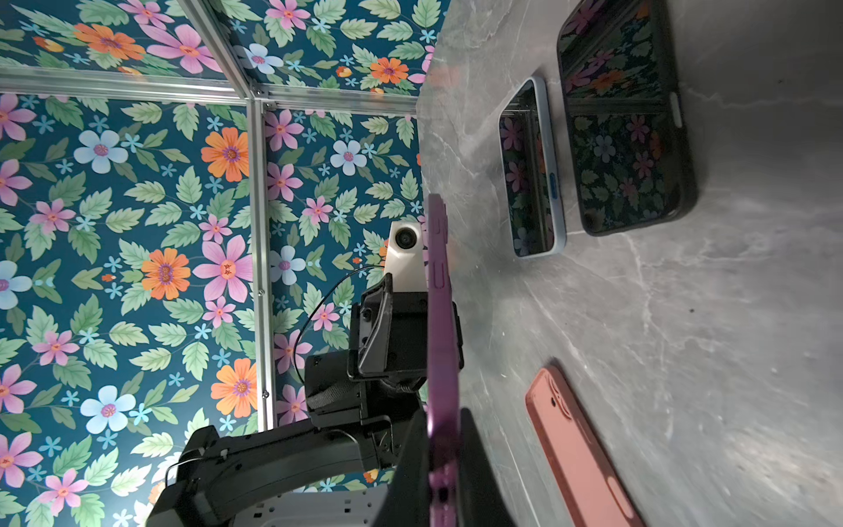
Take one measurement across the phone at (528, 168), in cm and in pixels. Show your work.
Physical span: about 14.9 cm
Opposite edges: (518, 90), (541, 254)
Apparent span = sqrt((541 - 518)^2 + (254 - 90)^2) = 166 px
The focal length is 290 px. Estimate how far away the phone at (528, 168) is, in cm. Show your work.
Distance = focal length * physical span / apparent span = 290 * 14.9 / 166 = 26.0 cm
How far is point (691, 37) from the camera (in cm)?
14.9
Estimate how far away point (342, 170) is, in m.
0.781
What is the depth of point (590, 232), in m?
0.211
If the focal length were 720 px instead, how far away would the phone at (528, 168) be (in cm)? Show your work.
Distance = focal length * physical span / apparent span = 720 * 14.9 / 166 = 64.6 cm
